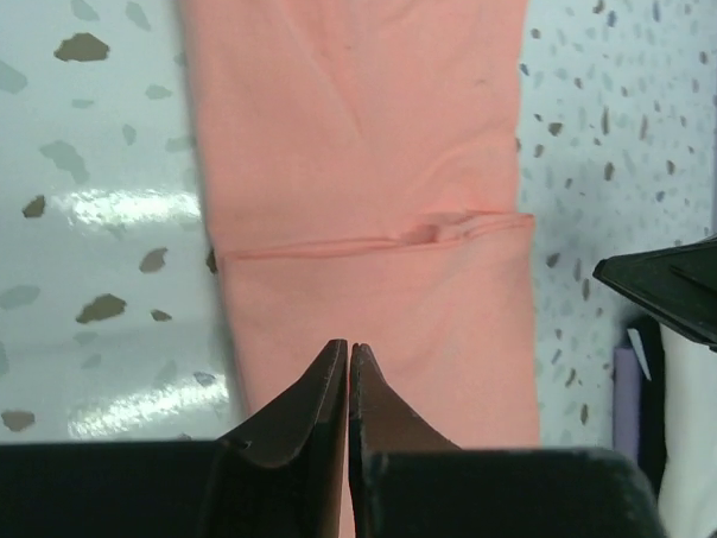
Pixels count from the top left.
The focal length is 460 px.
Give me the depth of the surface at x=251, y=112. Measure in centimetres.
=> 23.0 cm
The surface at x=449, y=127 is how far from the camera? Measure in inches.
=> 11.9 in
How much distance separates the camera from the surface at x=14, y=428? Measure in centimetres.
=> 18.7 cm
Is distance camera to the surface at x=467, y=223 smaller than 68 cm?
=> Yep
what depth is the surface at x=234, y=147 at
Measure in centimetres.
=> 22.7 cm
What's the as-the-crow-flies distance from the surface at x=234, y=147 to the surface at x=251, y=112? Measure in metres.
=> 0.020 m
